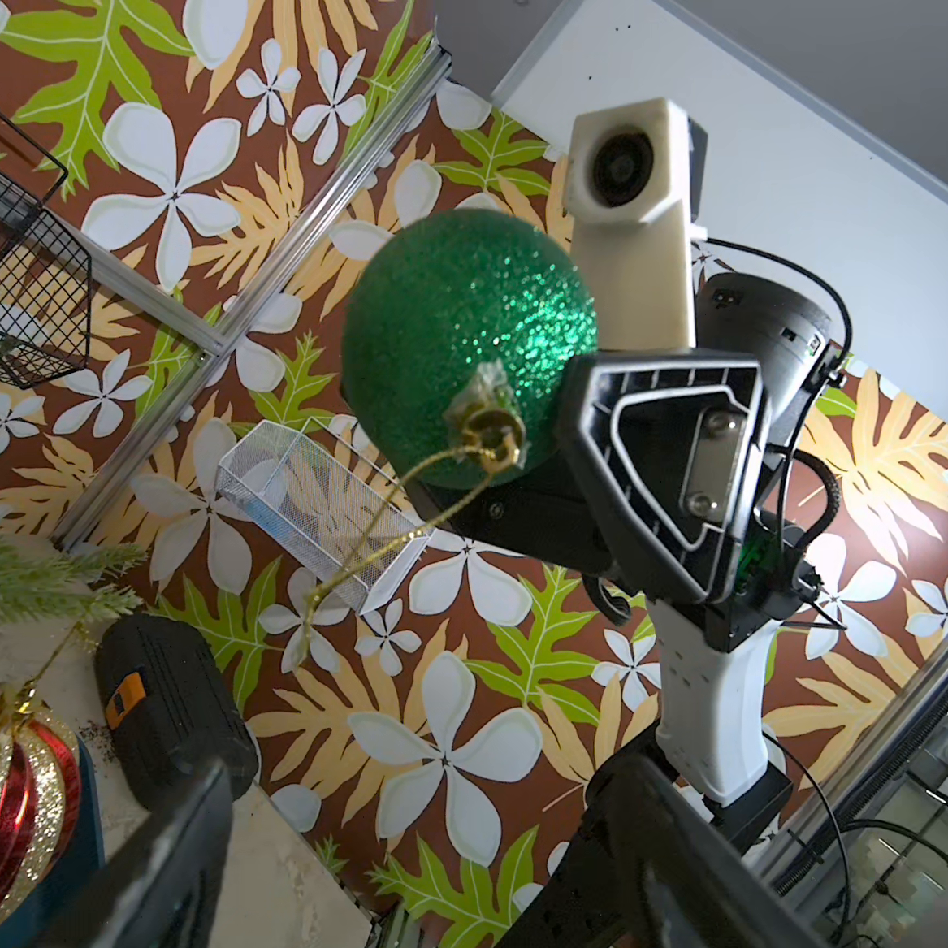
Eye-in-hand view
1. Is the green bauble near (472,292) less than 3 centimetres away from the gripper tips or not? (Y/N)
N
